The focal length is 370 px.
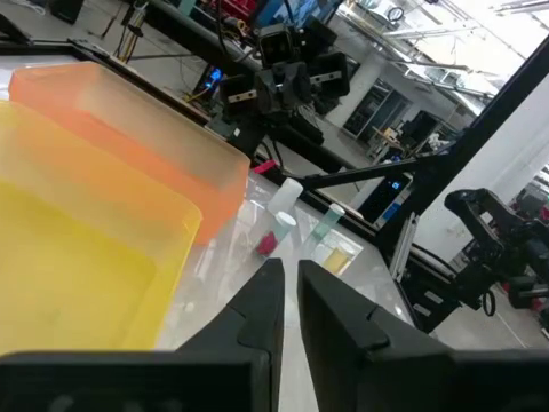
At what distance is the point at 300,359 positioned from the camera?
31.8 centimetres

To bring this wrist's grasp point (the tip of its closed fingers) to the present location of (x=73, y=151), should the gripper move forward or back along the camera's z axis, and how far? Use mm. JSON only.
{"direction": "forward", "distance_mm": 205}

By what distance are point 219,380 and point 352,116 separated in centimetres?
427.1

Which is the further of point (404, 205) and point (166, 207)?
point (404, 205)

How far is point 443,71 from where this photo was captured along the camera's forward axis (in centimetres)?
403.7

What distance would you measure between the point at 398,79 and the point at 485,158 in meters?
1.394

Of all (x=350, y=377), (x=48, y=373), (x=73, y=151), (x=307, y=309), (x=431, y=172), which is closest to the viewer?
(x=48, y=373)

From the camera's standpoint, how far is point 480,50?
3982mm

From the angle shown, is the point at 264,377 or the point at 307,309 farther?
the point at 307,309

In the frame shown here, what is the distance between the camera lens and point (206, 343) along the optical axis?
0.195 feet

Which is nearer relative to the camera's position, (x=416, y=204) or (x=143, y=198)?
(x=143, y=198)

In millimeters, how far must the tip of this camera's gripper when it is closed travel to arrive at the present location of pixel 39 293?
191

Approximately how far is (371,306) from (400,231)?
2.276 ft

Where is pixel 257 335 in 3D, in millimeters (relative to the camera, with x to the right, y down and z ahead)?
(-3, 22, 62)

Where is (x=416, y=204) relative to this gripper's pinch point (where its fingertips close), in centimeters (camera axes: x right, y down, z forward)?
(27.2, -2.3, 62.5)

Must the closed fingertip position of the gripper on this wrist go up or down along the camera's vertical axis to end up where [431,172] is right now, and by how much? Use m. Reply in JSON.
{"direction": "up", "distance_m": 0.084}

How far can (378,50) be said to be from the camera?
4104mm

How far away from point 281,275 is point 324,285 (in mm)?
12

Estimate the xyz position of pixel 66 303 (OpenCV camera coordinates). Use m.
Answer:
(-0.131, 0.062, 0.225)

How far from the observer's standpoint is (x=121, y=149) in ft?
1.138

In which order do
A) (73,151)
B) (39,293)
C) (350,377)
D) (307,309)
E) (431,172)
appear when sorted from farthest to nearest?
(431,172)
(73,151)
(39,293)
(307,309)
(350,377)

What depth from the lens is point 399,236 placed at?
72.2 centimetres

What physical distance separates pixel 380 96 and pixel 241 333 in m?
4.232

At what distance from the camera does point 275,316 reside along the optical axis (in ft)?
0.228

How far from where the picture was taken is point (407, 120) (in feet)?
12.942

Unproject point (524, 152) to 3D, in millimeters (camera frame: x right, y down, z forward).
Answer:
(2090, -445, 3174)

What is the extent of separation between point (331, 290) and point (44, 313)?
203mm
